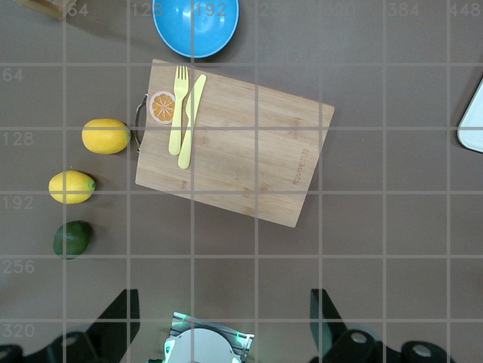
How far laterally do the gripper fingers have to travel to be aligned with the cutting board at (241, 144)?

6 millimetres to the right

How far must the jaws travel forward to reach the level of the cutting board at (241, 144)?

approx. 384 millimetres

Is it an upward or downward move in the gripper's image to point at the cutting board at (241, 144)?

up

